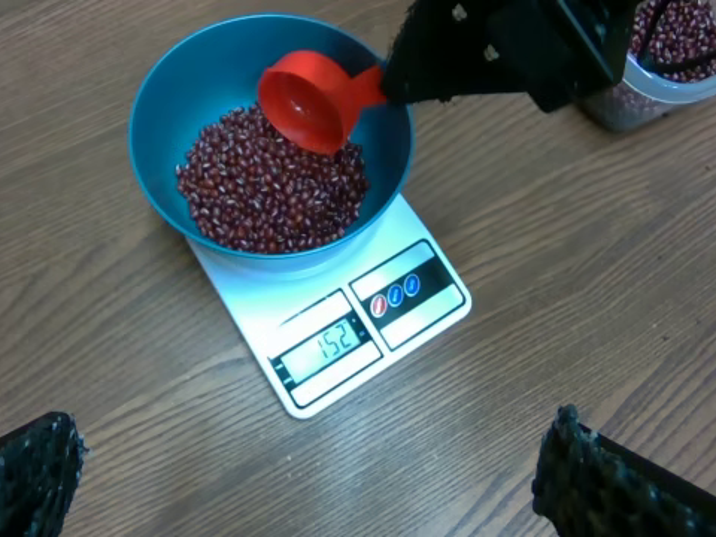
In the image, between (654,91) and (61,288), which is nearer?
(61,288)

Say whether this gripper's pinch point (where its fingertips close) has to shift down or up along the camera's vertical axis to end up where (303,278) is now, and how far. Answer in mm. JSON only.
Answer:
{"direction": "up", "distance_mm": 27}

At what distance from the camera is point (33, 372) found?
0.313 metres

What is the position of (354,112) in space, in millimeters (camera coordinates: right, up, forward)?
(-3, 92, 287)

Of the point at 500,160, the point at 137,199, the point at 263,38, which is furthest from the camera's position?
the point at 500,160

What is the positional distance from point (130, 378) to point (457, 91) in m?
0.272

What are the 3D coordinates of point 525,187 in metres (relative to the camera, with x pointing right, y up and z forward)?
(0.137, 0.067, 0.409)

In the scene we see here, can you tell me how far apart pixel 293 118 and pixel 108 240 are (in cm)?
17.0

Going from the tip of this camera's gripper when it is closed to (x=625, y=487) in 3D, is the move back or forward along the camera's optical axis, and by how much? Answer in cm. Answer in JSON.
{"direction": "back", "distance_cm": 2.1}

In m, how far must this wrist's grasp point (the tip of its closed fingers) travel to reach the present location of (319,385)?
0.230

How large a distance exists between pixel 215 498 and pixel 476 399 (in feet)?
0.617

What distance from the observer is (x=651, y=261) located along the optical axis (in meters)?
0.400

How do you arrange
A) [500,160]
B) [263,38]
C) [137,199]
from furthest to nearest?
[500,160], [137,199], [263,38]

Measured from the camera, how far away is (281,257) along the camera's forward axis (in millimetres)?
259

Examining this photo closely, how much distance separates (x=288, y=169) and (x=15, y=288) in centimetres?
21.7

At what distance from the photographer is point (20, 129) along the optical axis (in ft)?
1.226

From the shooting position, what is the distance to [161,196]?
284mm

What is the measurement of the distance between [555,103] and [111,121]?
13.73 inches

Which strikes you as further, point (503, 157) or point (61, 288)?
point (503, 157)

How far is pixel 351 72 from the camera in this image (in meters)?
0.324

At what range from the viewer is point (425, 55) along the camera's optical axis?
22.6 centimetres

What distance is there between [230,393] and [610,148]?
0.373 meters

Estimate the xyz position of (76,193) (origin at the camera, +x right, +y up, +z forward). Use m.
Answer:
(-0.220, 0.059, 0.361)

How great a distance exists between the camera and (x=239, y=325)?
32.2 cm

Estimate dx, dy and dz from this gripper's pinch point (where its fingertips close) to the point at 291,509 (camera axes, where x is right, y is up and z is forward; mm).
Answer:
(-34, -121, 212)

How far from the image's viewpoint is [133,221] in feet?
1.175

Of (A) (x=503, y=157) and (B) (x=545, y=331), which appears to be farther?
(A) (x=503, y=157)
